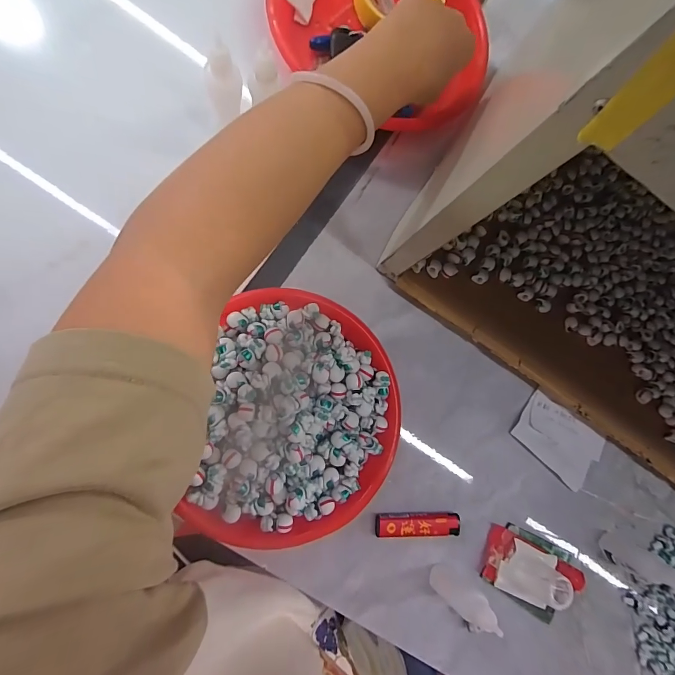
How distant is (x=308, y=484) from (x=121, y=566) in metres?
0.166

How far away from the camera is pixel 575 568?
368mm

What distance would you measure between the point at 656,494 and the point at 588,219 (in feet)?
1.017

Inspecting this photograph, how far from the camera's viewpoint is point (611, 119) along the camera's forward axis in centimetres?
13.7

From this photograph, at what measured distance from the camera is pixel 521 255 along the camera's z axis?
375 mm

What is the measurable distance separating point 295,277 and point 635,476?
1.391ft

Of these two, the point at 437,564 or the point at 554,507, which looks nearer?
the point at 437,564

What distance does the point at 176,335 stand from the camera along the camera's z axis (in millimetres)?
164

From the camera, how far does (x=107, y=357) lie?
14.6 cm

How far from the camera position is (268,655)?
22.1cm

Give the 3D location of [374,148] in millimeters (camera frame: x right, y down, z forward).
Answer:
(37, -192, 372)

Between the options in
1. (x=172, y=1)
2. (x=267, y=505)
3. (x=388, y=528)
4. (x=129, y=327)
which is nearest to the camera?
(x=129, y=327)

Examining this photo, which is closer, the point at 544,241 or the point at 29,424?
the point at 29,424

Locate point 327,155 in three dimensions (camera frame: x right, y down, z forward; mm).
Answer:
(-6, -110, 222)

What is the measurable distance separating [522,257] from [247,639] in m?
0.392

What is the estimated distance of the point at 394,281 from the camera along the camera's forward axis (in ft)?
1.150

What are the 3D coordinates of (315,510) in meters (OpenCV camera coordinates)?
(-0.018, 0.137, 0.291)

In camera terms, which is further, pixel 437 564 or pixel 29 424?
pixel 437 564

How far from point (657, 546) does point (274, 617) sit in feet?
1.337

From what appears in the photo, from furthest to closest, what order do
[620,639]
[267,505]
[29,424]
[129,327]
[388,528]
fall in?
[620,639]
[388,528]
[267,505]
[129,327]
[29,424]

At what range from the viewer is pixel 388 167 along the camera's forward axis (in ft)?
1.216

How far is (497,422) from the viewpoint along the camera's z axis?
0.368m

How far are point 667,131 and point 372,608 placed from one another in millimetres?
369
